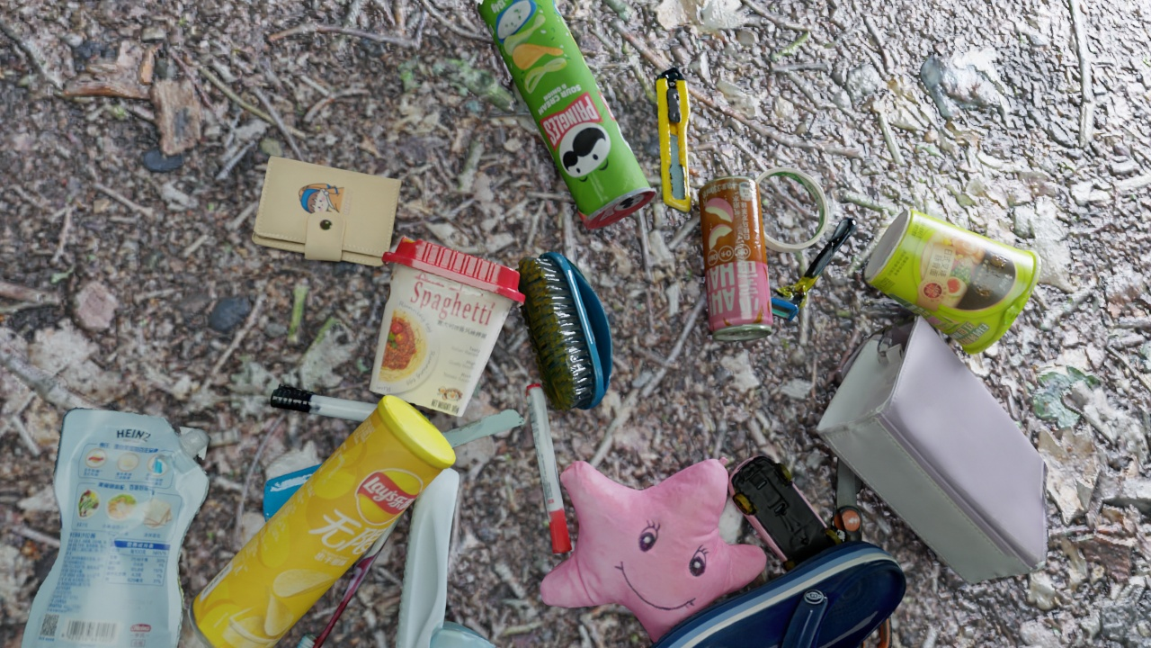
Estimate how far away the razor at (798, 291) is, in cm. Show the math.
Opposite edges: (845, 217), (776, 316)
Real size parallel to the image plane ≈ 11.7 cm
Size in the image = √((845 - 776)² + (316 - 217)²) = 121 px
Focal length ≈ 830 px
Distance = focal length · real size / size in the image = 830 · 11.7 / 121 = 80.3 cm
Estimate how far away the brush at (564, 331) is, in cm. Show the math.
Opposite edges: (547, 252), (591, 408)
Real size parallel to the image plane ≈ 14.2 cm
Size in the image = √((591 - 547)² + (408 - 252)²) = 162 px
Distance = focal length · real size / size in the image = 830 · 14.2 / 162 = 72.8 cm
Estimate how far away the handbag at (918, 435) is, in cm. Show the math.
Opposite edges: (851, 360), (1045, 556)
Real size parallel to the image plane ≈ 24.6 cm
Size in the image = √((1045 - 851)² + (556 - 360)²) = 276 px
Distance = focal length · real size / size in the image = 830 · 24.6 / 276 = 74.0 cm
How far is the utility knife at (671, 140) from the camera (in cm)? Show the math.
Opposite edges: (670, 68), (679, 210)
Real size parallel to the image plane ≈ 13.9 cm
Size in the image = √((679 - 670)² + (210 - 68)²) = 142 px
Distance = focal length · real size / size in the image = 830 · 13.9 / 142 = 81.2 cm
